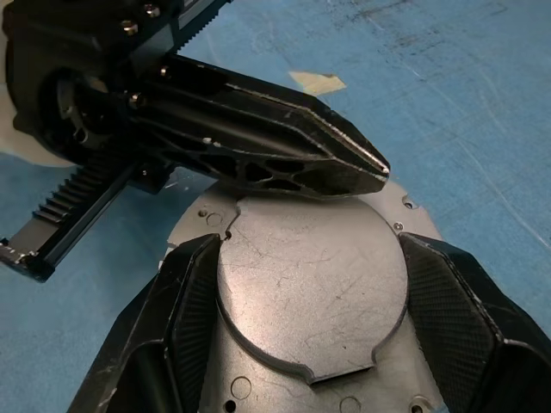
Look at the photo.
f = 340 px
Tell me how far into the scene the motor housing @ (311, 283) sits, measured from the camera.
9.2 cm.
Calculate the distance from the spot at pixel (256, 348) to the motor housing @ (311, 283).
2.2 cm.
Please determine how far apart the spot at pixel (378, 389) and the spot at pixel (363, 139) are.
6.3 cm.
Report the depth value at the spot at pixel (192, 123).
9.2 cm.
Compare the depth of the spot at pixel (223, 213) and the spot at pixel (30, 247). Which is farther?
The spot at pixel (223, 213).
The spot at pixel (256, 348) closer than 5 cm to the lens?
No.
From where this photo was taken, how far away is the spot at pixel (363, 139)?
9.3 cm.
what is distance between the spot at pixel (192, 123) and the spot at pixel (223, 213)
3.1 cm.
